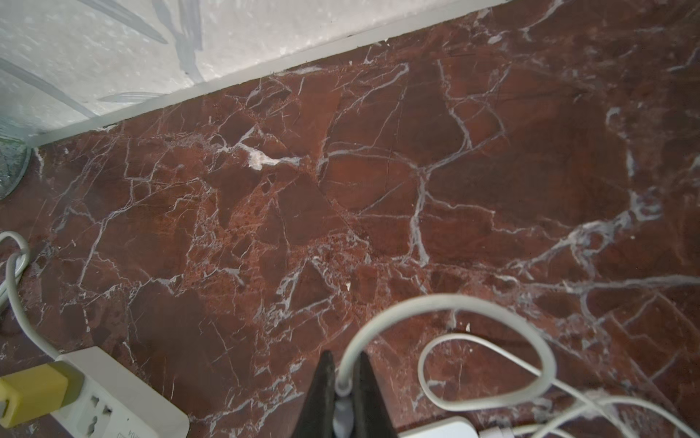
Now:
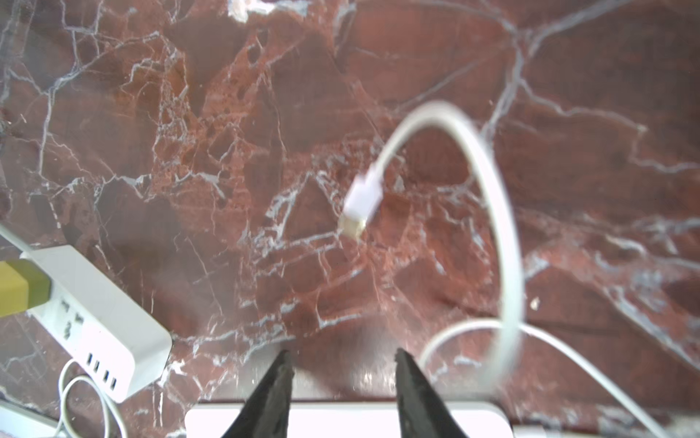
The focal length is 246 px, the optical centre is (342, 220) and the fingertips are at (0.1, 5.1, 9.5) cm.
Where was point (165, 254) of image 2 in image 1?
[189, 339]
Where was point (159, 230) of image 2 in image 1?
[185, 318]
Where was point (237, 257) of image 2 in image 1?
[253, 331]
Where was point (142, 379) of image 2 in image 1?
out of view
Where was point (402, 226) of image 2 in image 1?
[374, 287]
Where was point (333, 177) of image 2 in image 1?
[324, 259]
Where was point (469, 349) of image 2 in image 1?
[434, 371]
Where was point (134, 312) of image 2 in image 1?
[156, 399]
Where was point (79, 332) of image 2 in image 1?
[105, 425]
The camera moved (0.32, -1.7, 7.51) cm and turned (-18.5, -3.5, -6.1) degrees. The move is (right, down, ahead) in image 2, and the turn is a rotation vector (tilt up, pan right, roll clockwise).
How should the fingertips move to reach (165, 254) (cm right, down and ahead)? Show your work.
Same point in image 1: (189, 339)
Lens distortion: small
Corrected for the turn = (189, 339) rotated by (18.5, 3.5, 6.1) degrees = (214, 236)
Disparity in x = 214 − 165 = 49 px
Pixels from centre = 214 − 342 = -128 px
Depth = (focal length × move right − pixels from centre × move ahead) ÷ disparity = (246 × 0.32 − (-128) × 7.51) ÷ 49 = (78.72 − (-961.28)) ÷ 49 = 1040 ÷ 49 = 21.2 cm
Right of the camera ≈ -15.2 cm
Down from the camera ≈ 2.7 cm
From the fingertips = (right, down, depth) − fingertips = (-15.2, 2.7, 21.2) − (0.1, 5.1, 9.5) = (-15.3, -2.4, 11.7) cm
Between the fingers? no
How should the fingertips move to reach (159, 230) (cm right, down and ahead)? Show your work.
Same point in image 1: (185, 318)
Lens distortion: small
Corrected for the turn = (185, 318) rotated by (18.5, 3.5, 6.1) degrees = (209, 218)
Disparity in x = 209 − 159 = 50 px
Pixels from centre = 209 − 342 = -133 px
Depth = (focal length × move right − pixels from centre × move ahead) ÷ disparity = (246 × 0.32 − (-133) × 7.51) ÷ 50 = (78.72 − (-998.83)) ÷ 50 = 1077.55 ÷ 50 = 21.6 cm
Right of the camera = (x − centre x) × depth ÷ focal length = (159 − 342) × 21.6 ÷ 246 = -16.1 cm
Down from the camera = (y − centre y) × depth ÷ focal length = (230 − 220) × 21.6 ÷ 246 = 0.9 cm
From the fingertips = (right, down, depth) − fingertips = (-16.1, 0.9, 21.6) − (0.1, 5.1, 9.5) = (-16.2, -4.2, 12.1) cm
Between the fingers? no
